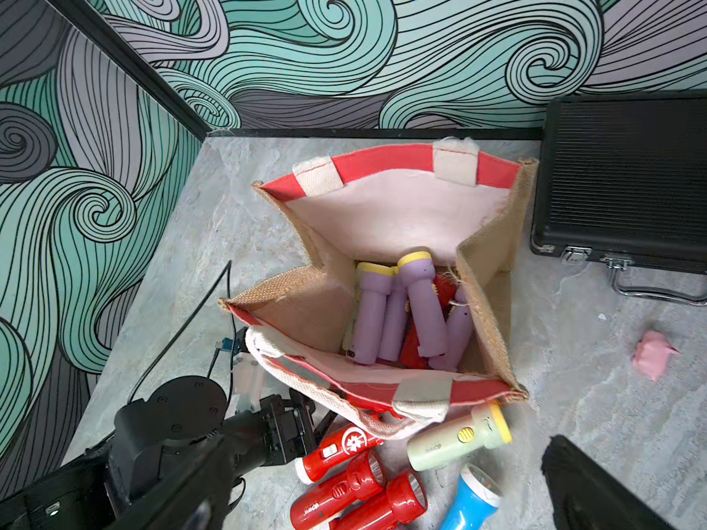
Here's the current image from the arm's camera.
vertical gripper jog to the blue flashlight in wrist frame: Down 26.7 cm.
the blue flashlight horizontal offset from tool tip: Right 10.3 cm.
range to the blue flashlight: 33.9 cm.
